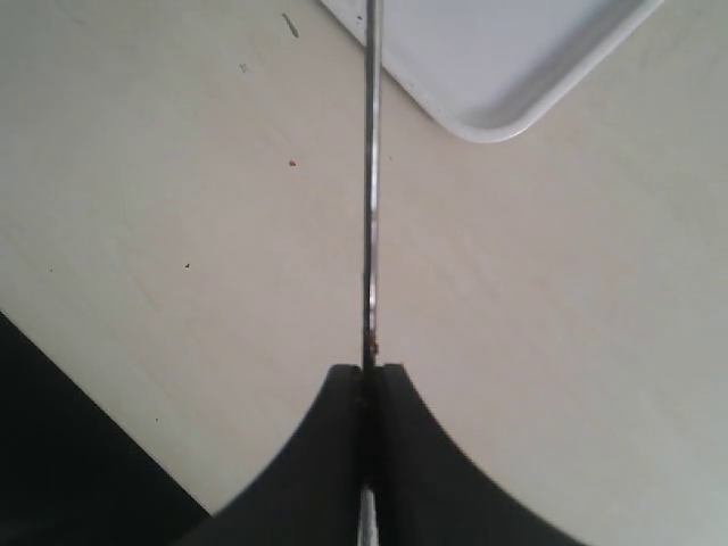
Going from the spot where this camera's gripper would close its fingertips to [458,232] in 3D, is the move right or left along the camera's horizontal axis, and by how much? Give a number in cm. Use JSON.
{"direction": "right", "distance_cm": 4.7}

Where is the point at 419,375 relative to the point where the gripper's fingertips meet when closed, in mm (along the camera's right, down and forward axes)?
(28, 30, 166)

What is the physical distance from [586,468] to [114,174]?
0.284 m

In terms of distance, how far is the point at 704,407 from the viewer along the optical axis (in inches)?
10.80

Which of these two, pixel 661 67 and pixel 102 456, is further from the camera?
pixel 102 456

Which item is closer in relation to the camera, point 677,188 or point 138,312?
point 677,188

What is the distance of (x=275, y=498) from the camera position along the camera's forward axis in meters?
0.070

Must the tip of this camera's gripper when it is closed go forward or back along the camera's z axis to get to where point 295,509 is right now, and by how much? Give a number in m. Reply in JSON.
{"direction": "back", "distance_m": 0.053}

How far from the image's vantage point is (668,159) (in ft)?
0.898

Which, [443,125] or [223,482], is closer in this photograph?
[443,125]

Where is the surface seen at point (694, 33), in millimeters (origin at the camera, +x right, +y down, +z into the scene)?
(160, -105, 272)

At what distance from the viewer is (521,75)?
278mm

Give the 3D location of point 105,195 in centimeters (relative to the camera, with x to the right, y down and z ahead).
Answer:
(-13.6, -3.0, 29.9)

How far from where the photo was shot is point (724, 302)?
27.3 cm

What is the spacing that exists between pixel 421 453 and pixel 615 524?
252 mm

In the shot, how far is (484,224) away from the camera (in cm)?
28.1

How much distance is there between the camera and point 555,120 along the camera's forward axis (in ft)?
0.911

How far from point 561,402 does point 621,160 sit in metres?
0.122

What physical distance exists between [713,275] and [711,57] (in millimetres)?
105

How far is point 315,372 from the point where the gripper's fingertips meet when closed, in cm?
17.5

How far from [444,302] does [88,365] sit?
0.192m

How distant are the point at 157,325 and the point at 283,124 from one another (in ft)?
0.410

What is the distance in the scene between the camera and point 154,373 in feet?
0.978

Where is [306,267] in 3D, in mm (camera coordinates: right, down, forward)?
(-29, 9, 290)

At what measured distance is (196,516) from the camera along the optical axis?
0.978ft
